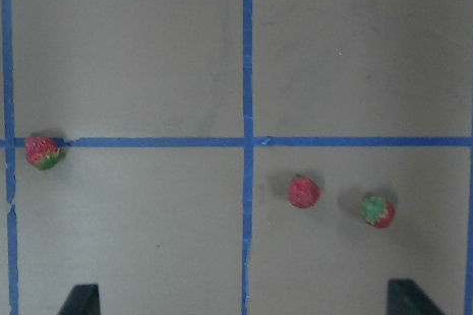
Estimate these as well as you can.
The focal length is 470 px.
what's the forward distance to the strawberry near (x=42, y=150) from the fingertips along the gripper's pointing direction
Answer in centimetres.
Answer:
Around 29.4 cm to go.
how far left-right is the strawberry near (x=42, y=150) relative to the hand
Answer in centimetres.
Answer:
Just about 17.2 cm to the left.
